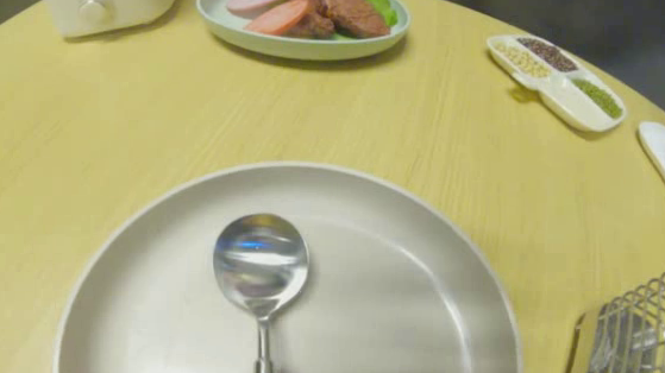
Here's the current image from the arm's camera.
Range to the metal spoon at x=261, y=266? Answer: ~180mm
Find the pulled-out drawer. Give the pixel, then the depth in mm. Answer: Pulled-out drawer not visible
